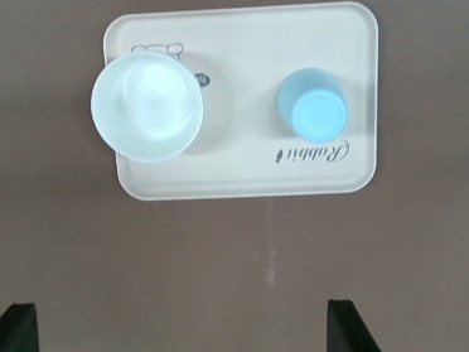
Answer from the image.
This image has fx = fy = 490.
Query: If you had to move the tray at [241, 51] by hand to line it up with the gripper, which sideways direction in the image would you move it?
Result: Left
Query: As pictured, are the gripper fingers to the right or the left of the light blue cup?
Result: Left
Query: in the picture, is the tray at [241, 51] down or up relative to the light blue cup?
Result: Up
